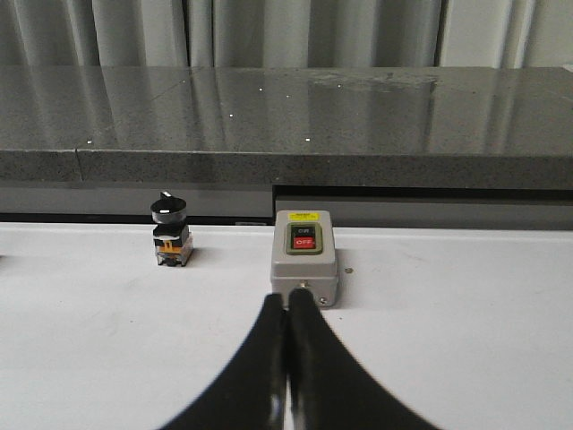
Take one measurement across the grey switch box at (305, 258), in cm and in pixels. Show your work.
Real size ≈ 5.5 cm
Edge pixels: (271, 258), (335, 258)
Size in the image = 335 - 271 = 64 px
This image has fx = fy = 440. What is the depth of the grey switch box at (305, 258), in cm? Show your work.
Distance = focal length · real size / size in the image = 440 · 5.5 / 64 = 37.8 cm
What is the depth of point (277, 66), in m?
1.12
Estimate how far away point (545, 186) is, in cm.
48.2
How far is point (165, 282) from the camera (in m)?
0.44
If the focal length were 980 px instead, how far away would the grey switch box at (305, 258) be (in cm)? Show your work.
Distance = focal length · real size / size in the image = 980 · 5.5 / 64 = 84.2 cm
